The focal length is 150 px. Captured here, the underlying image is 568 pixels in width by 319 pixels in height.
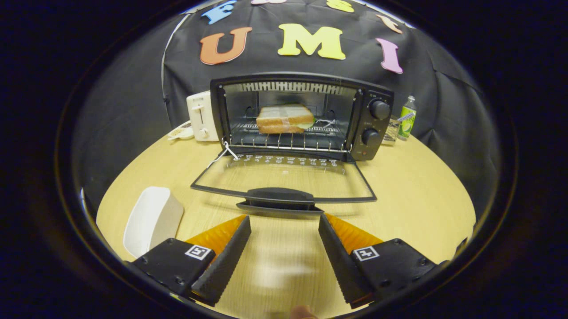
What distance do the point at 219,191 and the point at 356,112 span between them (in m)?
0.271

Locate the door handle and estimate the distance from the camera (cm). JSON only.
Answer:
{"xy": [279, 195], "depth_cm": 17.5}

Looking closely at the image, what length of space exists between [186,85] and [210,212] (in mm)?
848

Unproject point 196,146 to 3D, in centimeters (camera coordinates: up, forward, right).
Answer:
(6.6, 37.7, -27.9)

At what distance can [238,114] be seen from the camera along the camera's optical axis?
0.313 metres

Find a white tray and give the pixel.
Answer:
[152, 219]

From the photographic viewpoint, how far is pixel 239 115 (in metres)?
0.325

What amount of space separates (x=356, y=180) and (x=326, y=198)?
12.6 centimetres

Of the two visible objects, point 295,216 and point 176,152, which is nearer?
point 295,216

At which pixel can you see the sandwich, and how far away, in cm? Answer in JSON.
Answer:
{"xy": [285, 118], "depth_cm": 25.1}

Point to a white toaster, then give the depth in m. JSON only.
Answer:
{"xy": [200, 116], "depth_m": 0.318}

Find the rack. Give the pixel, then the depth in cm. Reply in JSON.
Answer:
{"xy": [284, 139], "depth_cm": 31.3}

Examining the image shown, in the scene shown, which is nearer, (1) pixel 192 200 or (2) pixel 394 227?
(2) pixel 394 227

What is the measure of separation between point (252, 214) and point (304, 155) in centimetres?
19.1

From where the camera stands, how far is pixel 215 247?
7.9 centimetres

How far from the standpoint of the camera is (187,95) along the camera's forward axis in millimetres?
597

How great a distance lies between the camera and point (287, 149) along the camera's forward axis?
0.991 feet

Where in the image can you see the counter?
(412, 195)

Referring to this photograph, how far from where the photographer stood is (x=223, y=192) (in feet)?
0.577

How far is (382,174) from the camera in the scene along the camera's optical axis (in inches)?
11.03

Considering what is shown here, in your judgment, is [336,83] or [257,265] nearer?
[257,265]

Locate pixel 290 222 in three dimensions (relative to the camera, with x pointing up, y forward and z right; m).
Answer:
(-0.092, 0.189, 0.004)

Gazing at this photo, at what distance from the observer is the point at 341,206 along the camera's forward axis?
21.4 centimetres
